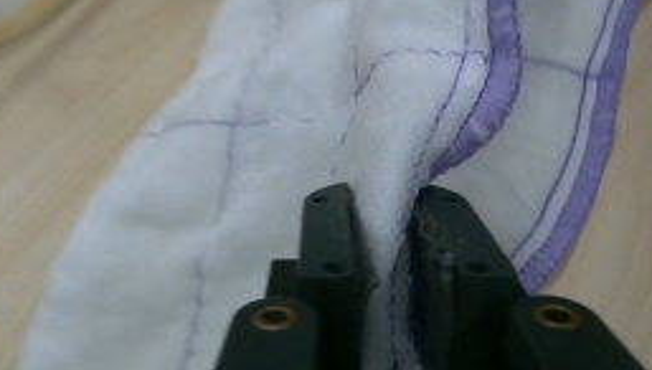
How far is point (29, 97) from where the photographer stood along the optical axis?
0.199 meters

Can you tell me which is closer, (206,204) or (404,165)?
(404,165)

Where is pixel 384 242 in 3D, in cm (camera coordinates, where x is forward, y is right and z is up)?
(9.3, 1.0, -1.0)

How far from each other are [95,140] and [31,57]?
0.055 m

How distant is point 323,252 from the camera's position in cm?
8.1

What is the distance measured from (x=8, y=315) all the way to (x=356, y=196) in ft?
0.370

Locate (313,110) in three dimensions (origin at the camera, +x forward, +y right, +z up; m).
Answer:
(0.171, -0.004, 0.023)

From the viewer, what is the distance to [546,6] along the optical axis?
0.639 feet

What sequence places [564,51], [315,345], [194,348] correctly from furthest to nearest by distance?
1. [564,51]
2. [194,348]
3. [315,345]

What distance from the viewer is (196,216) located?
0.505 ft

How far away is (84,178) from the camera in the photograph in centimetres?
17.7

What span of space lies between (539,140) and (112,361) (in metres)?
0.131

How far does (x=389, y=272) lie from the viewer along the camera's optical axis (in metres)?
0.091

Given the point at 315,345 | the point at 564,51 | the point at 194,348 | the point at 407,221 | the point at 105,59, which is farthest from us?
the point at 105,59

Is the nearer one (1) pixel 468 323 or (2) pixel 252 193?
(1) pixel 468 323

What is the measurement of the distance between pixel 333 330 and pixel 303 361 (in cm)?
1.4

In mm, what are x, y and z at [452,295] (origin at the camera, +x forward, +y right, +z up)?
(75, 17, -15)

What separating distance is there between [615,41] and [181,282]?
0.159m

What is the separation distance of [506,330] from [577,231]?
0.089m

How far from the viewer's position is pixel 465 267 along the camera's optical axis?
0.075 m

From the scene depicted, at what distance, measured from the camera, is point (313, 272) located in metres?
0.075

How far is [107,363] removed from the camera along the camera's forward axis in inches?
4.72

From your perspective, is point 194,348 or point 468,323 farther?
point 194,348
